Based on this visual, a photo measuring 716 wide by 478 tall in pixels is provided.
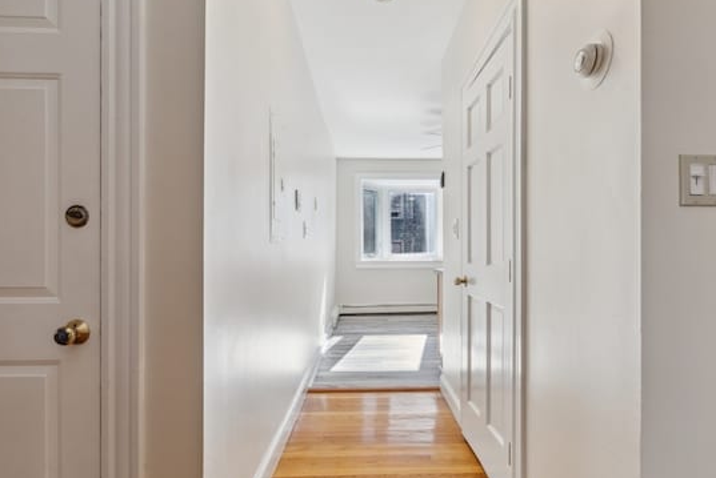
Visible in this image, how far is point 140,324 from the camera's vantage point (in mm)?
1183

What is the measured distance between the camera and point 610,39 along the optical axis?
3.35ft

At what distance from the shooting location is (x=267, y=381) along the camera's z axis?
1903 millimetres

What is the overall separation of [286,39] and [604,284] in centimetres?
208

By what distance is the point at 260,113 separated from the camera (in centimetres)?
184

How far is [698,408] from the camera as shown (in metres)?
0.90

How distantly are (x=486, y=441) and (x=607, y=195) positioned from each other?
141 cm

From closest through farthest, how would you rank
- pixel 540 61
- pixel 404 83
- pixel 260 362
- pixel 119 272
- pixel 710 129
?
1. pixel 710 129
2. pixel 119 272
3. pixel 540 61
4. pixel 260 362
5. pixel 404 83

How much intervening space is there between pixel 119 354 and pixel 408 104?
143 inches

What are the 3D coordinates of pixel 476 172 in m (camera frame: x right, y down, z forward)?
(0.63, -0.35, 2.22)

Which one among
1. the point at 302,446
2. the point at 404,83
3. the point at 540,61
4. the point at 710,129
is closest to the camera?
the point at 710,129

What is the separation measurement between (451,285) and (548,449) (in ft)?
4.99

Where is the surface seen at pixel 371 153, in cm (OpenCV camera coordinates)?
(22, -131, 657)

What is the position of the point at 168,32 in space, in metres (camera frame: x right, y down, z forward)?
(-0.52, -0.57, 1.21)

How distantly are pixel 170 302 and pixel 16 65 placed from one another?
748 mm

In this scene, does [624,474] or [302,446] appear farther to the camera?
[302,446]

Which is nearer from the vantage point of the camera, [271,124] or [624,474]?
[624,474]

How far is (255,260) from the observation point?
1.72 metres

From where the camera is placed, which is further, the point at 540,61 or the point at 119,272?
the point at 540,61

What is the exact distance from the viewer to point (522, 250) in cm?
154

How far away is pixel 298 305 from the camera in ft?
9.23

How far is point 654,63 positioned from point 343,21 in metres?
2.15

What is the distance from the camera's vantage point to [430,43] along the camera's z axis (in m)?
2.92
